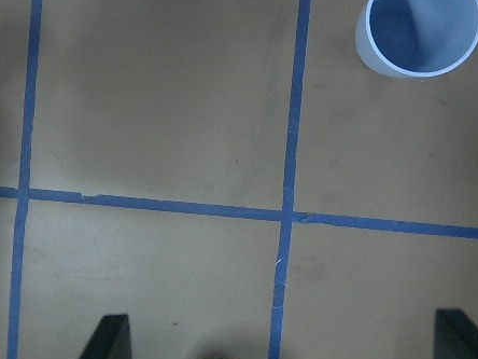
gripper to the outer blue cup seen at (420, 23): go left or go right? right
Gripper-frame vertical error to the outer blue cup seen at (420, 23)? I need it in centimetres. up: 13.5
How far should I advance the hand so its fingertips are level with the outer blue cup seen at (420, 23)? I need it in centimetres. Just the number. 27.7
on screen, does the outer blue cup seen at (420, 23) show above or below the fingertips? above
